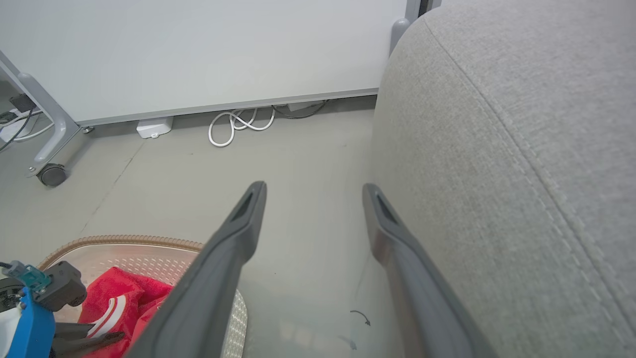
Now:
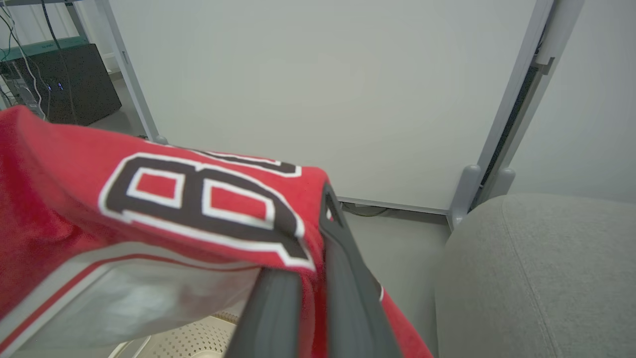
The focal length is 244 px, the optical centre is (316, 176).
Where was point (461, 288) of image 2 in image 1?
[390, 126]
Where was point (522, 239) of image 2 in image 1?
[448, 30]
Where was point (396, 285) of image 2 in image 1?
[340, 173]
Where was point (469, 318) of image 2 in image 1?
[398, 148]
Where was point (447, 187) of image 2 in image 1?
[379, 56]
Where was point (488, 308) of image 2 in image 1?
[414, 121]
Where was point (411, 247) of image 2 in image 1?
[352, 136]
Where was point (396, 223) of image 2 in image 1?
[335, 116]
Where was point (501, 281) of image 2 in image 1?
[426, 82]
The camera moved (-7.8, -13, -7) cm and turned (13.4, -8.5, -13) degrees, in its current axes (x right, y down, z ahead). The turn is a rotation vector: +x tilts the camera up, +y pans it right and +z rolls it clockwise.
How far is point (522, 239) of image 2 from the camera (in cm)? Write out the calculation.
In image 1: (448, 30)
Lens distortion: too large to triangulate
Estimated depth ≈ 29.5 cm
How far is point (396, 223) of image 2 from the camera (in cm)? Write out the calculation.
In image 1: (335, 116)
Lens distortion: small
With the camera's turn undone = (335, 116) rotated by (-13.4, 8.5, 13) degrees = (378, 183)
Disparity in y = 183 − 223 = -40 px
Pixels from centre = 183 − 176 = 7 px
Depth = (focal length × move down − pixels from centre × move ahead) / disparity = (244 × (-13) − 7 × (-7)) / (-40) = (-3172 − (-49)) / (-40) = -3123 / (-40) = 78.1 cm
